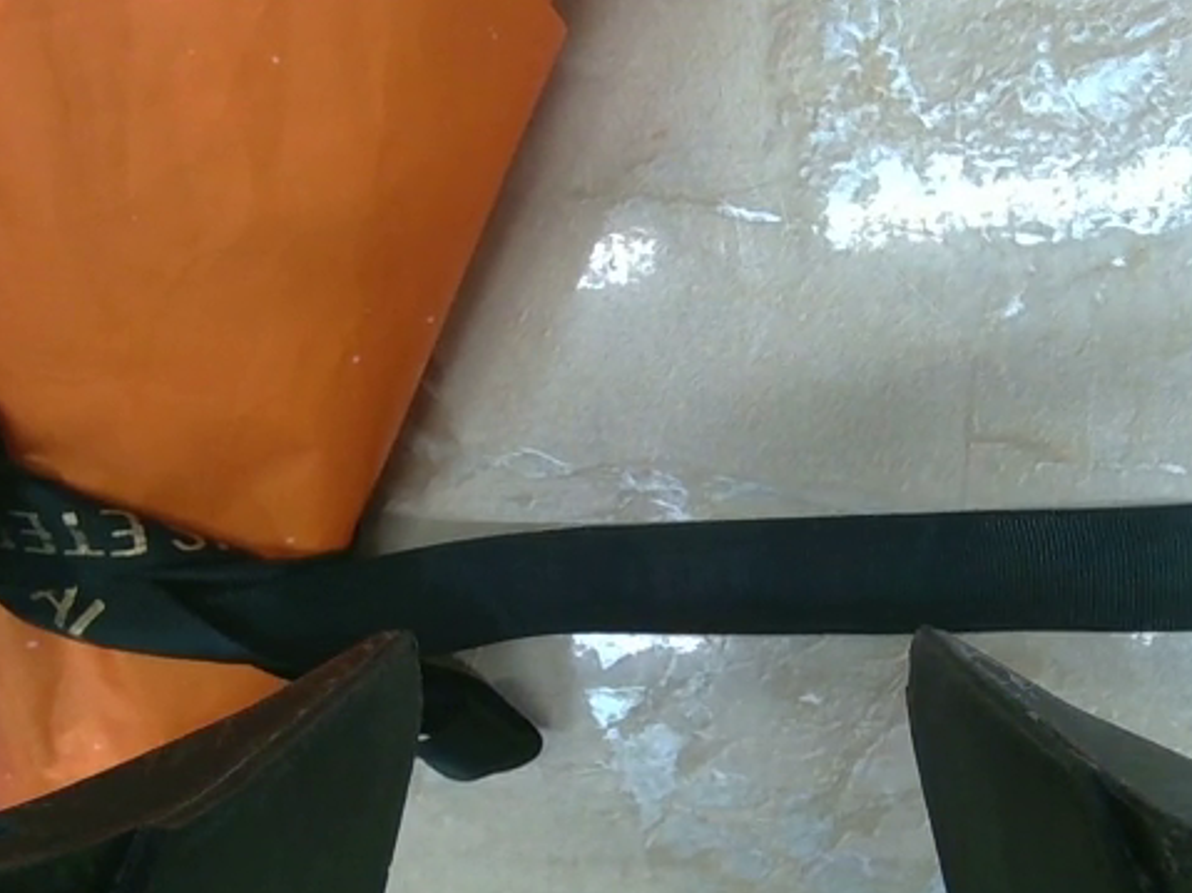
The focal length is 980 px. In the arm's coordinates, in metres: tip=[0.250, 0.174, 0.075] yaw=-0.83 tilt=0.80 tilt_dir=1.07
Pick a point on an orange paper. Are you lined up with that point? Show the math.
Orange paper: pixel (180, 165)
Where the gripper would land if it went straight down: (760, 582)
Error right in the image ≈ -0.076 m
Error up in the image ≈ 0.075 m
Image right, in the arm's axes = (cos(yaw), sin(yaw)) = (cos(-0.83), sin(-0.83)) = (0.675, -0.738)
Image up, in the arm's axes = (-sin(yaw), cos(yaw)) = (0.738, 0.675)
Move = error right × image right + error up × image up = -0.076 × (0.675, -0.738) + 0.075 × (0.738, 0.675) = (0.004, 0.107) m
Target = tip + move = (0.250, 0.174) + (0.004, 0.107) = (0.254, 0.281) m
Length of the move = √(0.004² + 0.107²) = 0.107 m
Lined up (within 0.02 m)? 0.107 ≥ 0.02, so no
